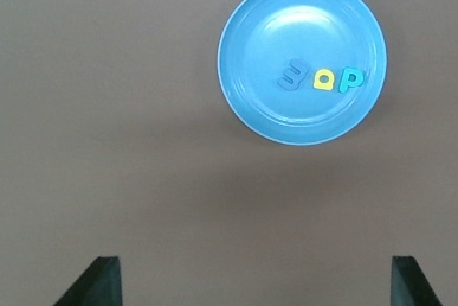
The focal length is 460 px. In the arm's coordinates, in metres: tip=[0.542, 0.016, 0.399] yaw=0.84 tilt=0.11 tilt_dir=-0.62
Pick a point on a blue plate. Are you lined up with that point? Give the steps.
Blue plate: pixel (302, 58)
Going straight down, the gripper lands at: (273, 79)
Offset right in the image ~ 0.035 m
Offset up in the image ~ 0.024 m
Image right, in the arm's axes = (cos(yaw), sin(yaw)) = (cos(0.84), sin(0.84)) = (0.667, 0.745)
Image up, in the arm's axes = (-sin(yaw), cos(yaw)) = (-0.745, 0.667)
Move = offset right * image right + offset up * image up = 0.035 * (0.667, 0.745) + 0.024 * (-0.745, 0.667) = (0.005, 0.042) m
Goal = tip + move = (0.542, 0.016) + (0.005, 0.042) = (0.547, 0.058) m
Length of the move = sqrt(0.005**2 + 0.042**2) = 0.042 m
Lined up (within 0.02 m)? 0.042 >= 0.02, so no
